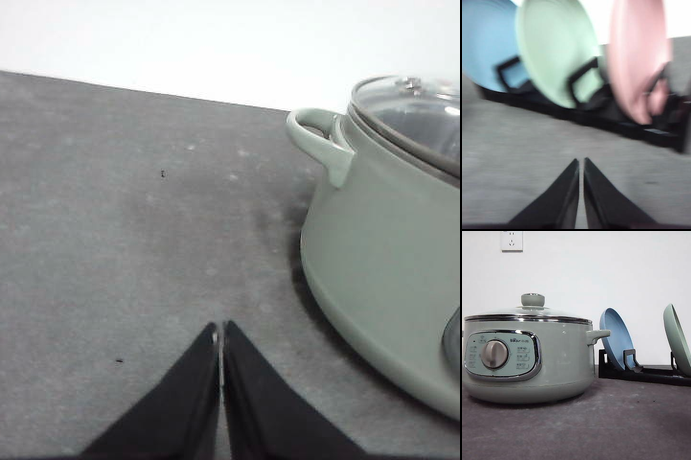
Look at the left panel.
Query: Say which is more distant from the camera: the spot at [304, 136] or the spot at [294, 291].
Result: the spot at [294, 291]
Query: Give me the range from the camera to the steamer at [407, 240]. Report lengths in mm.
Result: 220 mm
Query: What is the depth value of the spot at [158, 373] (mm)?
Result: 253 mm
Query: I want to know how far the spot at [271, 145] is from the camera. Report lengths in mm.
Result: 595 mm
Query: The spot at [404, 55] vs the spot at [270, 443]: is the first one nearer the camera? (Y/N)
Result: N
